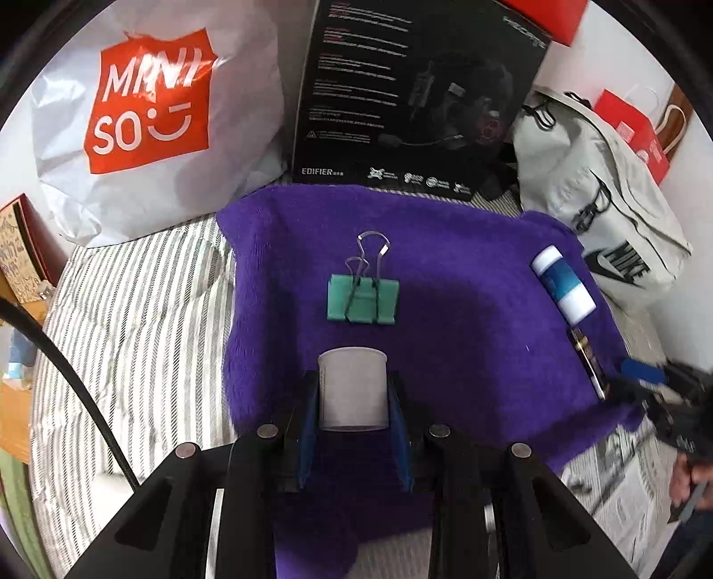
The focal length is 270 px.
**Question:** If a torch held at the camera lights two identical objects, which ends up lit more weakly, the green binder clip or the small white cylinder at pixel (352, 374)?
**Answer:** the green binder clip

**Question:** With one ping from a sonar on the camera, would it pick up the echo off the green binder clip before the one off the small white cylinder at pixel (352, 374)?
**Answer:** no

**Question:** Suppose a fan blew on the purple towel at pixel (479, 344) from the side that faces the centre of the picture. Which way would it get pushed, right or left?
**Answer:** right

